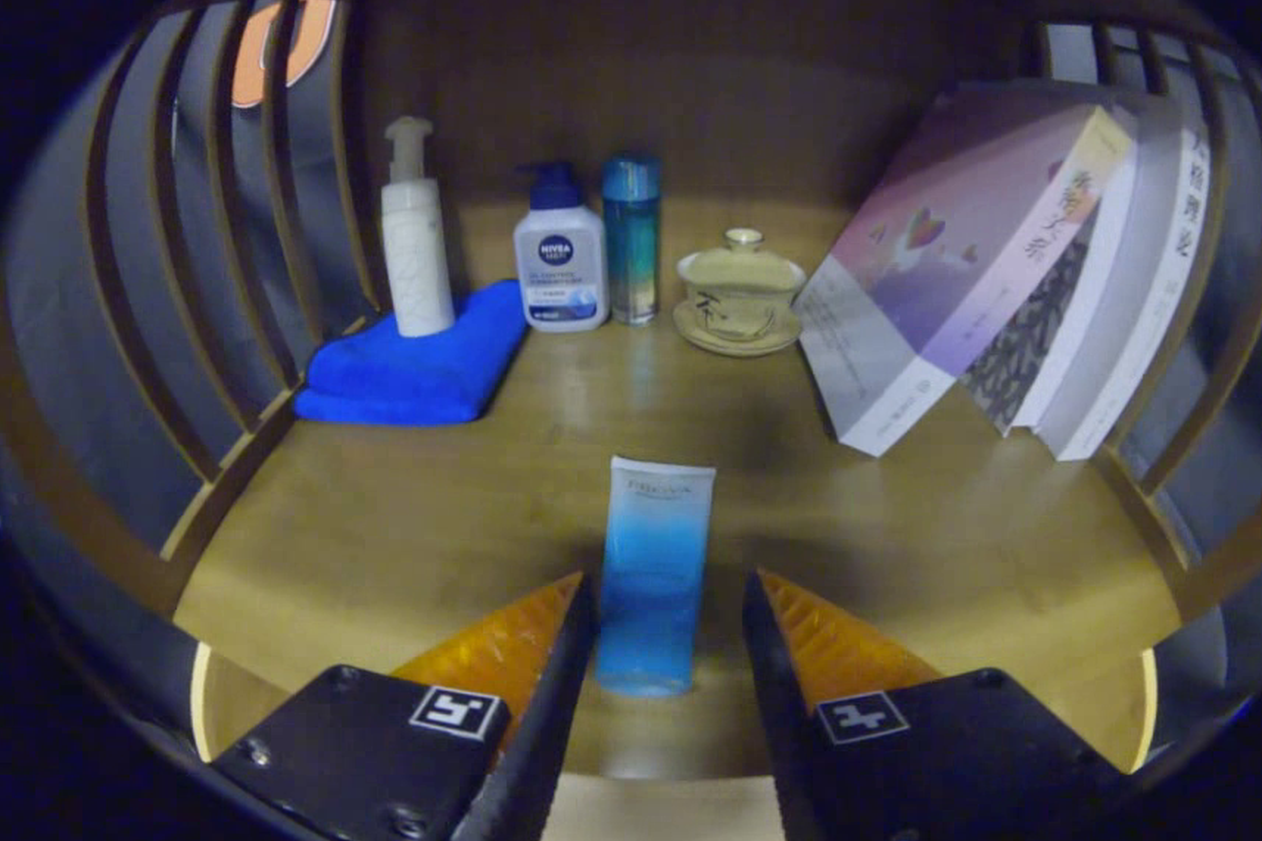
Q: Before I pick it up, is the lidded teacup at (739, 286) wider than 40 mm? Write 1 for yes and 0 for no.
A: 1
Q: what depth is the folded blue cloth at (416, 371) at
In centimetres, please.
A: 24.6 cm.
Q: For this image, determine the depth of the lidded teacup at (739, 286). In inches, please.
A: 10.8 in.
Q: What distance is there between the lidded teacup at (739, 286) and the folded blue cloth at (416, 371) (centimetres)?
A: 20.1 cm.
